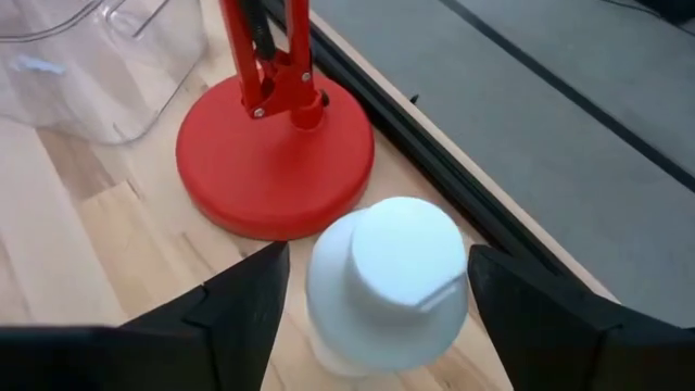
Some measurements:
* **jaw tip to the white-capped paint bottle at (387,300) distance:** 1.8 centimetres
